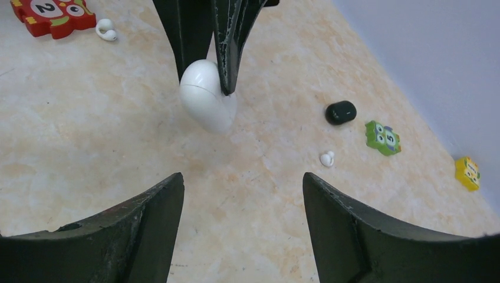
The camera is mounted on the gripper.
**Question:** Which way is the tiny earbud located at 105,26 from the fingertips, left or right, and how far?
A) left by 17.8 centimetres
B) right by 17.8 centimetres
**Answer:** A) left by 17.8 centimetres

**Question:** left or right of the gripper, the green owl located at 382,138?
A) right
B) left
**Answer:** A) right

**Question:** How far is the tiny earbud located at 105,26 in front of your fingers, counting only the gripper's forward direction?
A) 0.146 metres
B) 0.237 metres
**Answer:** B) 0.237 metres

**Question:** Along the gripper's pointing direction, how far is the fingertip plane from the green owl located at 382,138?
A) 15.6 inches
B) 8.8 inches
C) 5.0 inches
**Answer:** B) 8.8 inches

